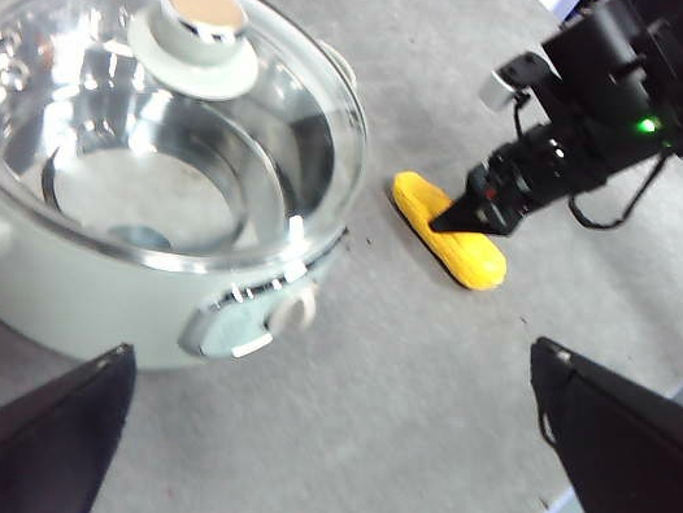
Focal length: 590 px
How far off is pixel <464, 139> from whoever took this picture? Reply in plain English.
Roughly 68.0 cm from the viewpoint.
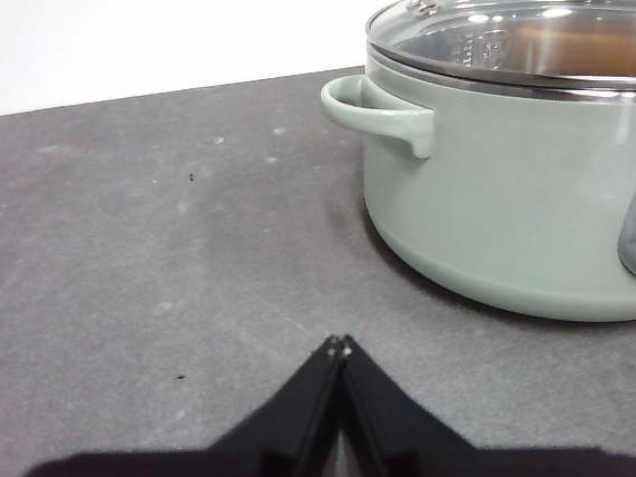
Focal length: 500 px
How far off is pixel <559, 398> from whoever took this picture? Reply in plain English.
Roughly 23.9 cm from the viewpoint.
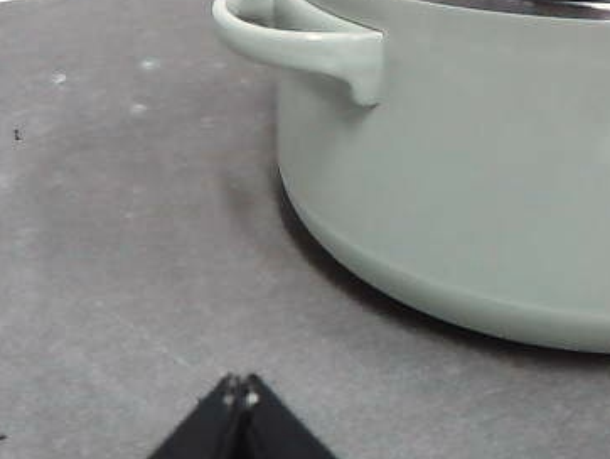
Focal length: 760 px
How far off is pixel <331, 181> from whoever took this picture? Reply in plain English.
Roughly 28.8 cm from the viewpoint.
